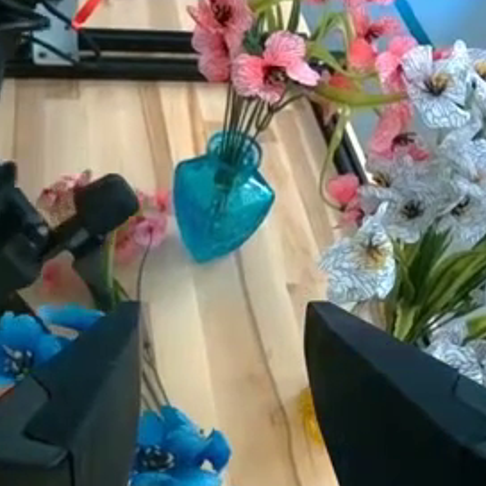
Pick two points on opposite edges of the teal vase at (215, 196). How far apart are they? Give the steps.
True size ~ 8.2 cm
Opposite edges: (176, 208), (265, 181)
Apparent size = sqrt((265 - 176)**2 + (208 - 181)**2) = 93 px
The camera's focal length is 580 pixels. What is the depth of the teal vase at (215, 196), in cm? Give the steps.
Depth = focal length * true size / apparent size = 580 * 8.2 / 93 = 51.1 cm
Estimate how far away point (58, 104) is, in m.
0.650
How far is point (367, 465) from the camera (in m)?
0.081
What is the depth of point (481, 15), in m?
2.539
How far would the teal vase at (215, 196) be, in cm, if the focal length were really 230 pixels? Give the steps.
Depth = focal length * true size / apparent size = 230 * 8.2 / 93 = 20.3 cm
